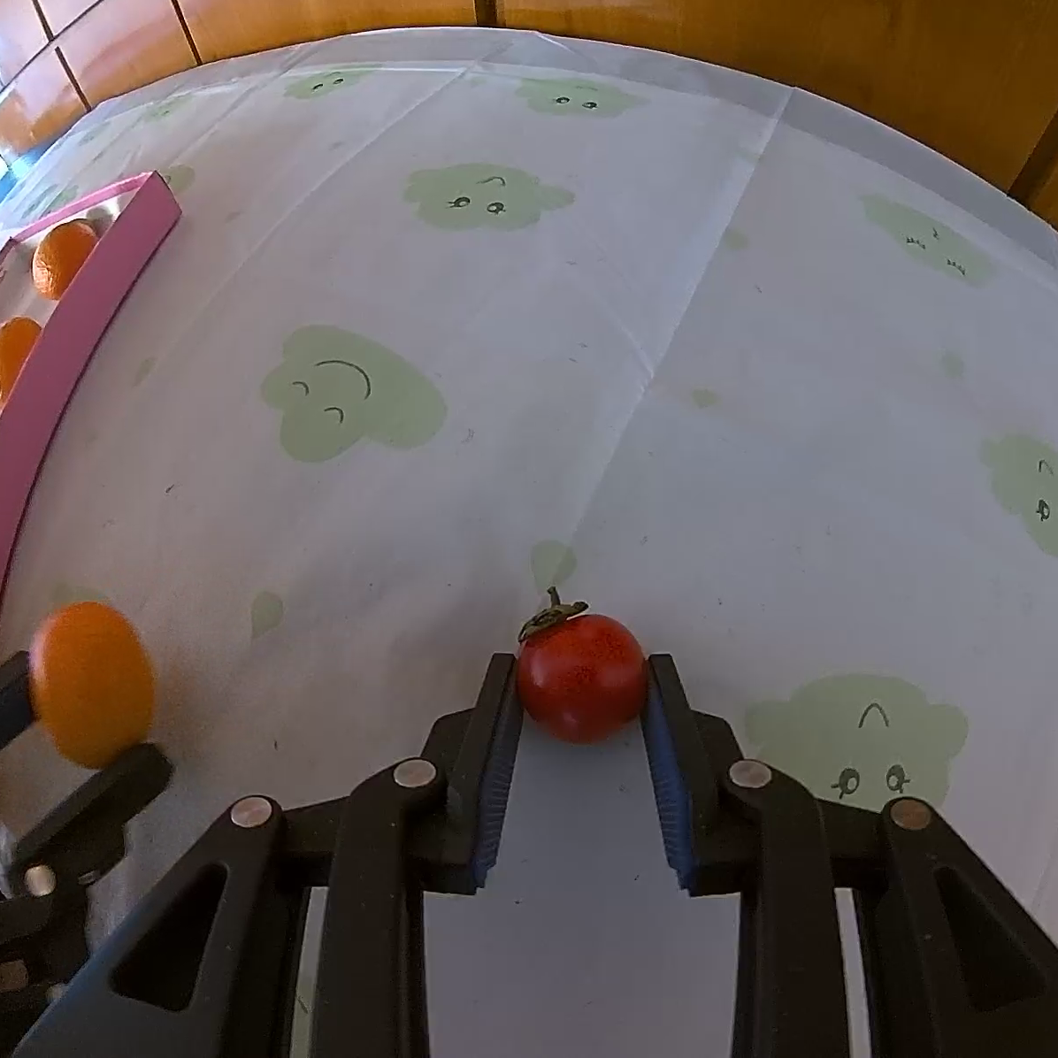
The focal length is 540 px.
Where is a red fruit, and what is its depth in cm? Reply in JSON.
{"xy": [579, 664], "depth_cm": 10.5}
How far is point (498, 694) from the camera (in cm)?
10.0
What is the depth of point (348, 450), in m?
0.141
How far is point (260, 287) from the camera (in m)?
0.162
